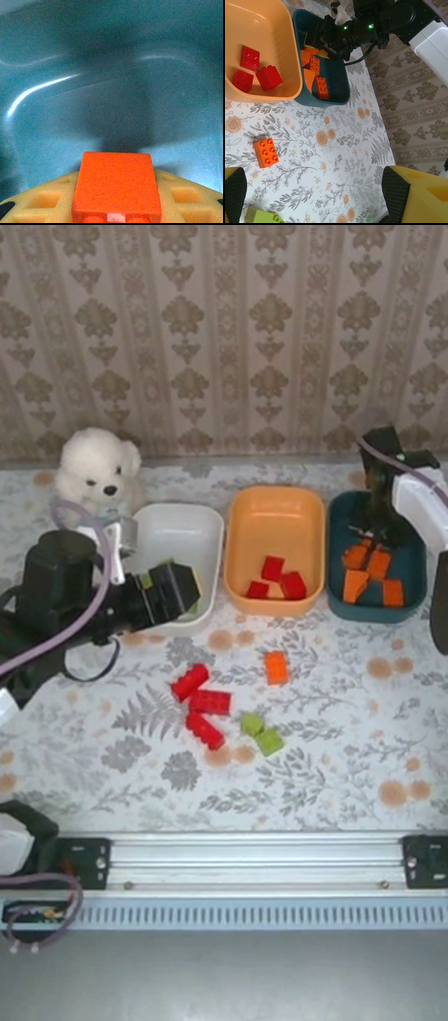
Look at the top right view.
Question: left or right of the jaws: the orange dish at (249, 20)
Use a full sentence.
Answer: The side of the gripper that the orange dish at (249, 20) is on is the left.

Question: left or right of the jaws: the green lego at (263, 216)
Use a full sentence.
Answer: The side of the gripper that the green lego at (263, 216) is on is the left.

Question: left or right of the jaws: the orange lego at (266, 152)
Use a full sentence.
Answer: The side of the gripper that the orange lego at (266, 152) is on is the left.

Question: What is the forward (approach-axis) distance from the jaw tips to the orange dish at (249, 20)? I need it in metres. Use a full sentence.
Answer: The orange dish at (249, 20) lies ahead of the gripper tips, along the gripper axis, by 0.400 m.

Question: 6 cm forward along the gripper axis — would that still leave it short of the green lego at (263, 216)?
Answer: Yes

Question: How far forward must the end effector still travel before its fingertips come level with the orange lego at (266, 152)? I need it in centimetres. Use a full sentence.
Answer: For the fingertips to be even with the orange lego at (266, 152), the arm must advance 20.6 cm.

